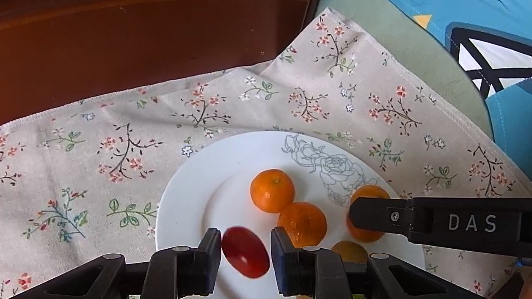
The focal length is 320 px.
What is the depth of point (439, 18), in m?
0.232
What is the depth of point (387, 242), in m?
0.229
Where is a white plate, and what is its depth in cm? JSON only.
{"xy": [196, 189], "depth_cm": 22.7}
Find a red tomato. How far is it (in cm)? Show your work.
Position in the image: (246, 251)
Opposite edges: (227, 228), (263, 275)
Apparent size = √((263 - 227)² + (275 - 228)²) = 59 px
Physical size ≈ 2.8 cm
Distance = focal length × physical size / apparent size = 320 × 2.8 / 59 = 15.2 cm
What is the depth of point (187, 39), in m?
0.286
